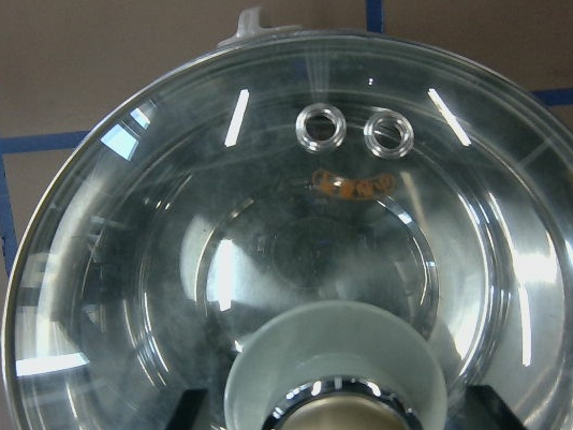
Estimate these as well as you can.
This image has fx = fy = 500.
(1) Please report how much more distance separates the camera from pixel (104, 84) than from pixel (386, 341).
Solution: 15.5 cm
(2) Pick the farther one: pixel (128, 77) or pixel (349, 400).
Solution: pixel (128, 77)
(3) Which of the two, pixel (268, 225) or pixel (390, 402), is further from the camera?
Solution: pixel (268, 225)
